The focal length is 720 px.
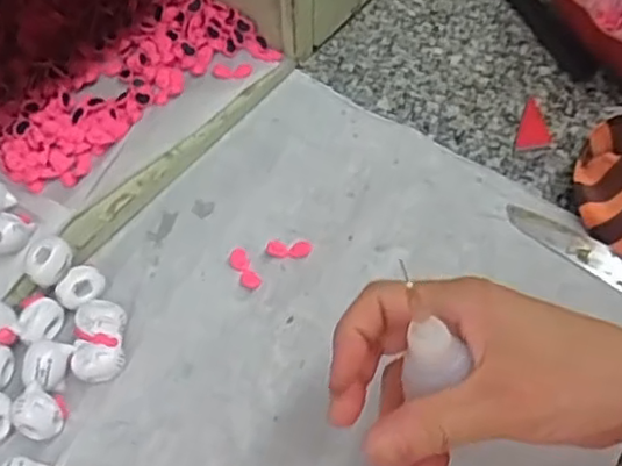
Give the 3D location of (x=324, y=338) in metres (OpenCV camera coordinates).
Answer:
(0.007, 0.055, 0.377)

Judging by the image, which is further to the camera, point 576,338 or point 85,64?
point 85,64

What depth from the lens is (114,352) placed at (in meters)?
0.356

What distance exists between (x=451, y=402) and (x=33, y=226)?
9.46 inches

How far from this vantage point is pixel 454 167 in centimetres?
43.7

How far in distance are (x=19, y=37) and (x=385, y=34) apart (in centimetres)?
23.7

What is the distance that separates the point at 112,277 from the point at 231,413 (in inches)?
4.05

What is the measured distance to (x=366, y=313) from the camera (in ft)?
0.956

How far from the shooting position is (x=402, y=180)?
43.0 cm

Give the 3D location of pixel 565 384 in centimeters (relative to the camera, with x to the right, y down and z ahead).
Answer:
(9.1, 5.4, 26.1)

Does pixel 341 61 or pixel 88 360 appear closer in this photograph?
pixel 88 360

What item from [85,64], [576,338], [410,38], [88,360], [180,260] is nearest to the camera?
[576,338]

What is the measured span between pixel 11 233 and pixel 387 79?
0.825 feet

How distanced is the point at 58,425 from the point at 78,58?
230 millimetres

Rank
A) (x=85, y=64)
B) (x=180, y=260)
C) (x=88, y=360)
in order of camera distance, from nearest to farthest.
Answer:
1. (x=88, y=360)
2. (x=180, y=260)
3. (x=85, y=64)

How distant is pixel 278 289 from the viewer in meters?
0.394

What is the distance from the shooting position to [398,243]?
1.343 ft

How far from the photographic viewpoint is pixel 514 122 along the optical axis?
456 millimetres

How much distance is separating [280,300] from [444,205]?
0.366 feet

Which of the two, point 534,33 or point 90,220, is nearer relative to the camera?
point 90,220

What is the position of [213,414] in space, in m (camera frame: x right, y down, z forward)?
(-0.048, 0.090, 0.354)

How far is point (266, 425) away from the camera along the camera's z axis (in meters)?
0.353

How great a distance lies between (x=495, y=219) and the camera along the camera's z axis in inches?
16.46
